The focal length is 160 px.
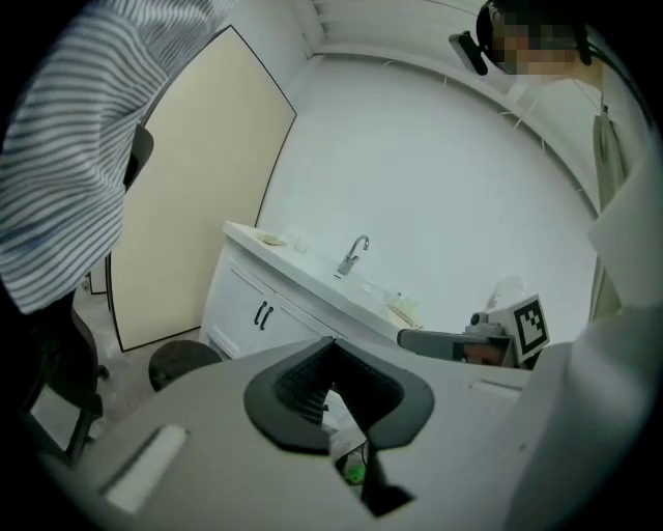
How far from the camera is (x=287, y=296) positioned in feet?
1.860

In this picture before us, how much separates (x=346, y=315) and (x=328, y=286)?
122 mm

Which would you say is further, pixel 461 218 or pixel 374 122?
pixel 374 122

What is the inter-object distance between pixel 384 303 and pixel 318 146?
1176 mm

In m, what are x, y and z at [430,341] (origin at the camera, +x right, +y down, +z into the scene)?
(0.112, 0.089, 0.149)

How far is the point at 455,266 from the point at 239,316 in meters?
1.223

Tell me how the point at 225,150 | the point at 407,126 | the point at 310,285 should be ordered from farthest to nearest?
the point at 407,126 → the point at 225,150 → the point at 310,285

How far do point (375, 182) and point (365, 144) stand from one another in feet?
1.017

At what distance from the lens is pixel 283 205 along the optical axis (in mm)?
1082

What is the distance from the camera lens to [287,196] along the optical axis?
3.520 ft

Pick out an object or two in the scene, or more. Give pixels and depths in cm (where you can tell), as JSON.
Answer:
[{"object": "faucet", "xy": [346, 266], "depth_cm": 88.8}, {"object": "round black stool", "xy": [181, 363]}]

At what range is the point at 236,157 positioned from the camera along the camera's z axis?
76.3cm

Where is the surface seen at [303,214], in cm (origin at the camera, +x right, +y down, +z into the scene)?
(-19.9, -34.1, 104.7)

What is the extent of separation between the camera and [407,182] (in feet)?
2.878

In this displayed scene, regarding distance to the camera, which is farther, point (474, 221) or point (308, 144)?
point (308, 144)

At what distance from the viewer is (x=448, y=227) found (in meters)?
0.829

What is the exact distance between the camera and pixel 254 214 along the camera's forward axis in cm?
108.7

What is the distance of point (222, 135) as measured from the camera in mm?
611
